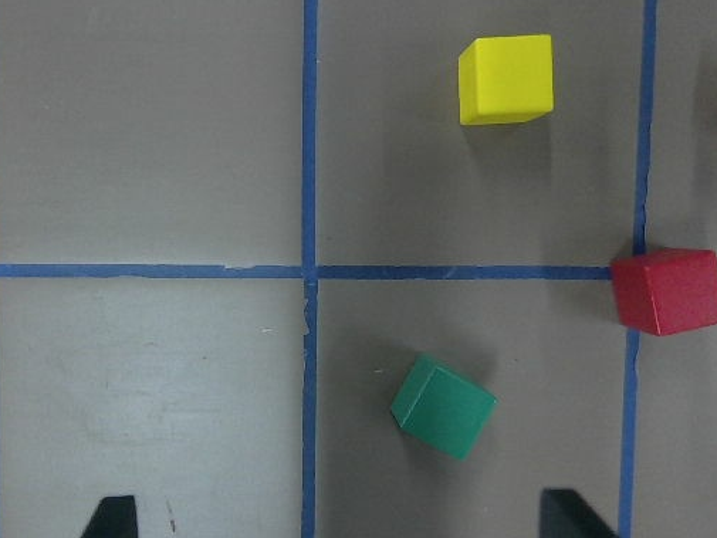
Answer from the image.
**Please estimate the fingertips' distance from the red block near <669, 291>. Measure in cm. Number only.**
37.0

